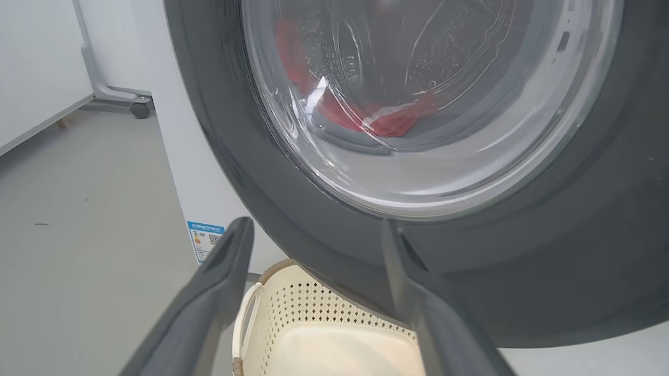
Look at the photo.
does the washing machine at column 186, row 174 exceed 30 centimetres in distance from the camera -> yes
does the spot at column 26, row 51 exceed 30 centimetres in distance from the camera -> yes
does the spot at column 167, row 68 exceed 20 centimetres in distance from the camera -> yes
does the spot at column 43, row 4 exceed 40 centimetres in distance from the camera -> yes
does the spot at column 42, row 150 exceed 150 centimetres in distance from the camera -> no
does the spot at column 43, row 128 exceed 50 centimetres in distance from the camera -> yes
